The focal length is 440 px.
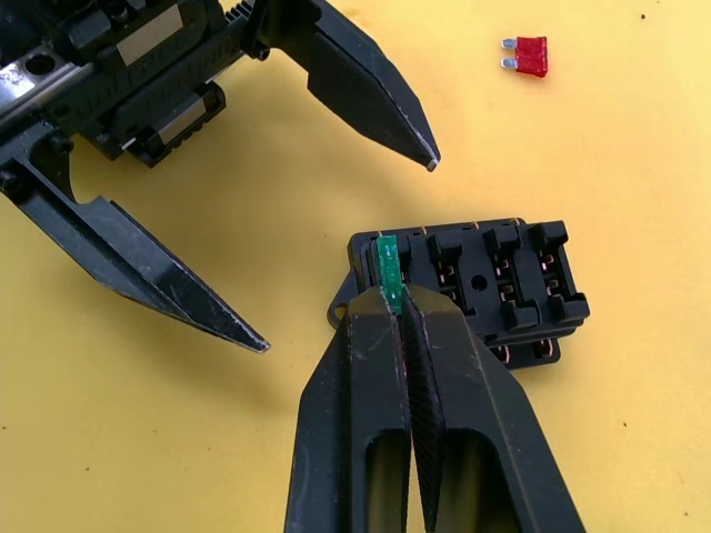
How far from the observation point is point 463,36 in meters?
0.19

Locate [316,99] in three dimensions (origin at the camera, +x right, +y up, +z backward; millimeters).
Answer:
(-16, 64, -169)

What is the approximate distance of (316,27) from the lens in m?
0.13

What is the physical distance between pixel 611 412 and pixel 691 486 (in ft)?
0.11

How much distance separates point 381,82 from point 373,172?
0.04 metres

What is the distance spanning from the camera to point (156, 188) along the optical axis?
0.494 ft

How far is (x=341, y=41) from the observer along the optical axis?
130 millimetres

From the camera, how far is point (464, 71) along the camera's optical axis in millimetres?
184

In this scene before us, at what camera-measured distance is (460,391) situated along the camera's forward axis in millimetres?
64

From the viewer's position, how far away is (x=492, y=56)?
7.43 inches

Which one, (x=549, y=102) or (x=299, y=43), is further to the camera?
(x=549, y=102)

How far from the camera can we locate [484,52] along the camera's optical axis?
0.19m

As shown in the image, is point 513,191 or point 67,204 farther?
point 513,191

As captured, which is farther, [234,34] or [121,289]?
[234,34]

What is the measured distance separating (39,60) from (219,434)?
0.11 metres

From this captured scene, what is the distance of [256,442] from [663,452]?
0.444ft

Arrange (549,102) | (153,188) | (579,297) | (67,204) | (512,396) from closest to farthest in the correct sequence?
(512,396) → (67,204) → (579,297) → (153,188) → (549,102)

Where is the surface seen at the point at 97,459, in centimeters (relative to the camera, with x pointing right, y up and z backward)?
(-7.6, -5.6, -12.5)

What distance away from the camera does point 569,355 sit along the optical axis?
6.03 inches

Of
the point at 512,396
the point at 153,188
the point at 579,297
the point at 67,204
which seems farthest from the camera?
the point at 153,188

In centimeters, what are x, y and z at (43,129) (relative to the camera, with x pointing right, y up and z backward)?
(-7.7, 3.3, -10.5)

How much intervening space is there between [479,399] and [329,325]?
8.7cm

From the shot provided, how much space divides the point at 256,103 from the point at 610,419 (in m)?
0.17
